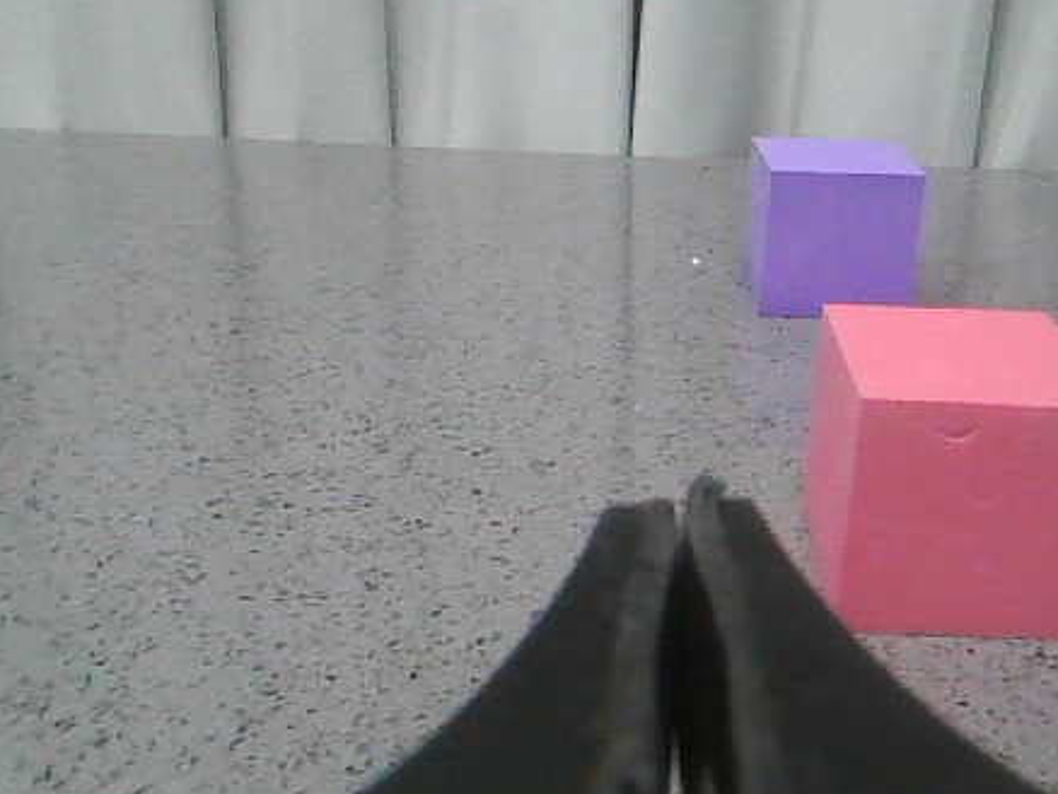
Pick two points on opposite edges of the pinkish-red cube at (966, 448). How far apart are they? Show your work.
Physical span: about 8.1 cm
Endpoints: (960, 632), (972, 309)
Span in the image = sqrt((972 - 960)^2 + (632 - 309)^2) = 323 px
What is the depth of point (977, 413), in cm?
25.7
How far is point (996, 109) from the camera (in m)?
0.726
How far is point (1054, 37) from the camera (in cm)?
70.1
